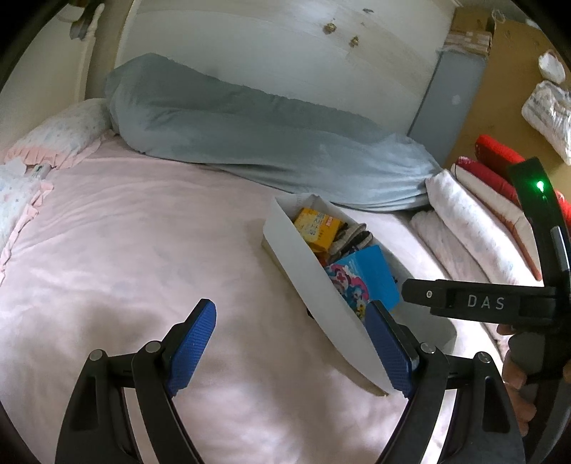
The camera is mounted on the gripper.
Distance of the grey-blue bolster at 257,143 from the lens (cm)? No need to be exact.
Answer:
Around 52 cm.
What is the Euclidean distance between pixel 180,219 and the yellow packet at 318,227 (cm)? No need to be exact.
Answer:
About 25 cm.
